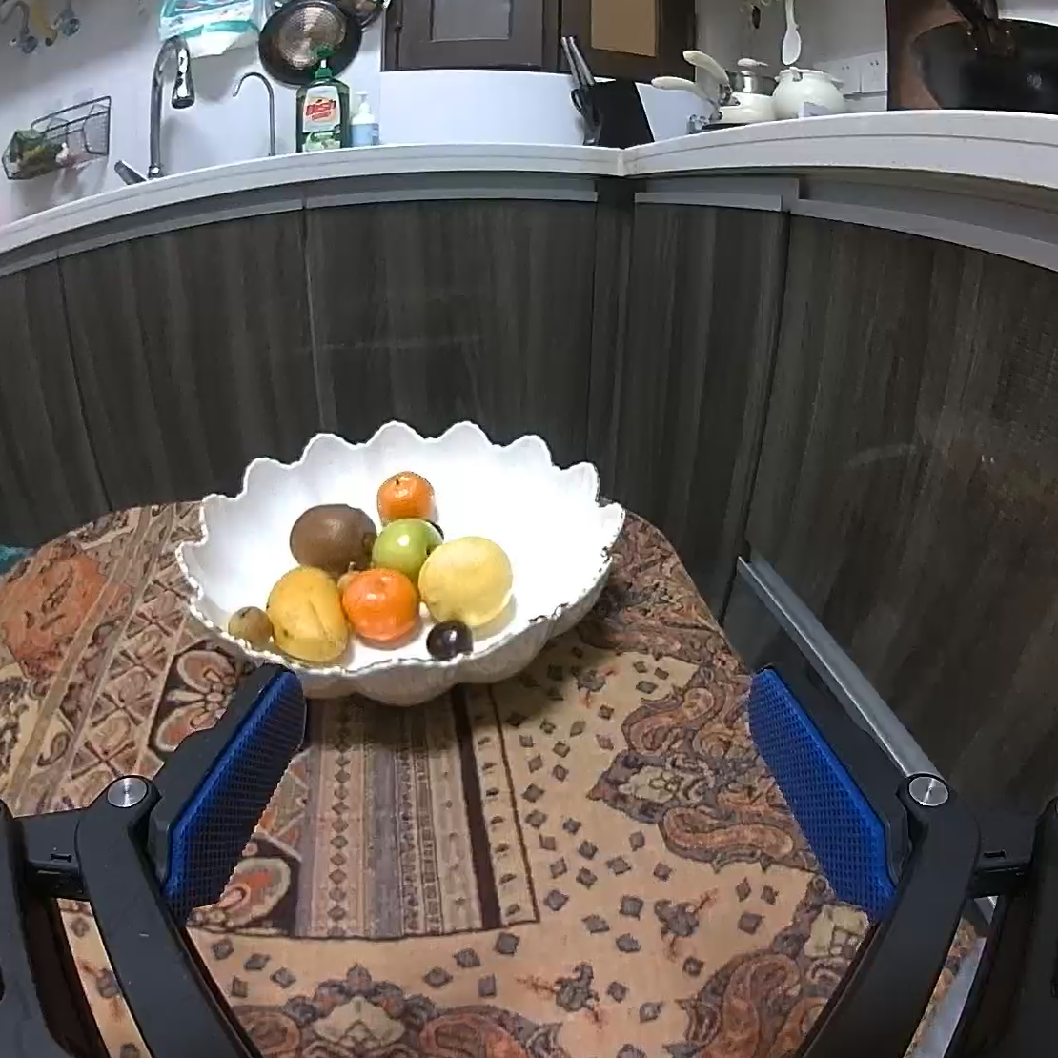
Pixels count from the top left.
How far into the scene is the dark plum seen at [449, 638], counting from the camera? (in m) 0.322 meters
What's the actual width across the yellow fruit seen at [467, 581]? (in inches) 2.2 inches
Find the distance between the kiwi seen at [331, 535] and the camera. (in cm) 37.3 centimeters
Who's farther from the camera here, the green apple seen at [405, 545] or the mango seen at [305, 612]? the green apple
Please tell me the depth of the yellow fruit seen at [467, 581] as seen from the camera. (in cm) 33.4 centimeters
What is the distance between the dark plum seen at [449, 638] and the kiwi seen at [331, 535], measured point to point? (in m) 0.113 meters
